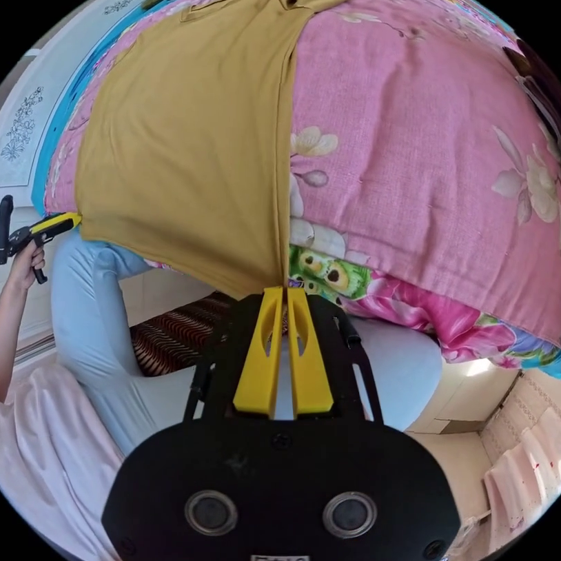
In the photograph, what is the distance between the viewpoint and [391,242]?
126 mm

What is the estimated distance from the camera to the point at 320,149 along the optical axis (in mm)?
120

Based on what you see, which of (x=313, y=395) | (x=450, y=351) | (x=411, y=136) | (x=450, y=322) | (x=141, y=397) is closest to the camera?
(x=313, y=395)

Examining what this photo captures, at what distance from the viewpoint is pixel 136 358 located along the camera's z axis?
287 millimetres

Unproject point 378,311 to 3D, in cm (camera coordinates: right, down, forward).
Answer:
(9.0, 2.8, 16.4)

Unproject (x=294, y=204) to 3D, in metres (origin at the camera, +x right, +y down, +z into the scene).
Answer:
(0.010, -0.056, 0.138)

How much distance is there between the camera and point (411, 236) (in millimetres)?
118

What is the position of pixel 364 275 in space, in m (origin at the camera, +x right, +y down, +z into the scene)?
(0.068, -0.005, 0.147)

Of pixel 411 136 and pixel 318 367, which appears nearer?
pixel 318 367

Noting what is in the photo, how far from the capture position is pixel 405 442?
0.037m

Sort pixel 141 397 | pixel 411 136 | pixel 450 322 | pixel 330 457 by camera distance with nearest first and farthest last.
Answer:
pixel 330 457 < pixel 411 136 < pixel 450 322 < pixel 141 397

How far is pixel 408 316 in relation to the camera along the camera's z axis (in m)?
0.153

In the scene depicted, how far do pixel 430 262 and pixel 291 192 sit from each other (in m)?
0.115

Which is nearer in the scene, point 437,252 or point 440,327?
point 437,252

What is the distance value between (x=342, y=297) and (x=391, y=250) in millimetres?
62

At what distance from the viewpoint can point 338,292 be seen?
0.162 meters

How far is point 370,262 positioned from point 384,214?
3.8 centimetres

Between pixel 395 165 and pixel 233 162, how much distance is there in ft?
0.400

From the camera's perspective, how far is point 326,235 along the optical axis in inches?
5.60

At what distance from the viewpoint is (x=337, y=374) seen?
2.59 inches

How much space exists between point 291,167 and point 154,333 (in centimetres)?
40.1

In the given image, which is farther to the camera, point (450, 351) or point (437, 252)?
point (450, 351)

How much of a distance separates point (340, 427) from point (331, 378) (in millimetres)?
21
